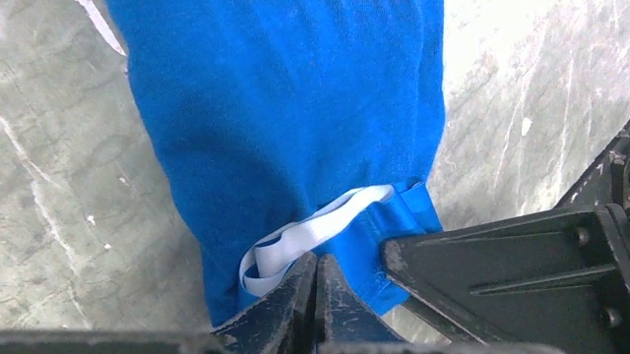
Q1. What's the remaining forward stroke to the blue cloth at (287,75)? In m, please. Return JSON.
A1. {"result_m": 0.035}

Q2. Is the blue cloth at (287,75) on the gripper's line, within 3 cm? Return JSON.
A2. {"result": false}

